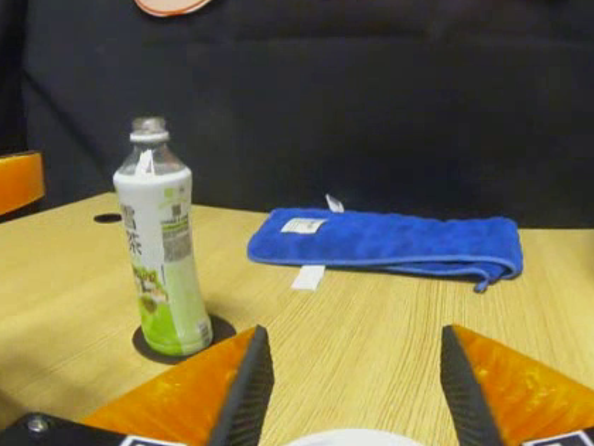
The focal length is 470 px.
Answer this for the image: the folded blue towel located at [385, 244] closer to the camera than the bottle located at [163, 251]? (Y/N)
N
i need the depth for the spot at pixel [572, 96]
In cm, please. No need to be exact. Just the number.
50
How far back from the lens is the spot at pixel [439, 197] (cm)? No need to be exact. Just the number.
65
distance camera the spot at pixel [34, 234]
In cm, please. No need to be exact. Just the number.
66
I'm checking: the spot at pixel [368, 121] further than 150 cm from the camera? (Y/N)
N
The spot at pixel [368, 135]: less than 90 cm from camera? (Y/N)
Y
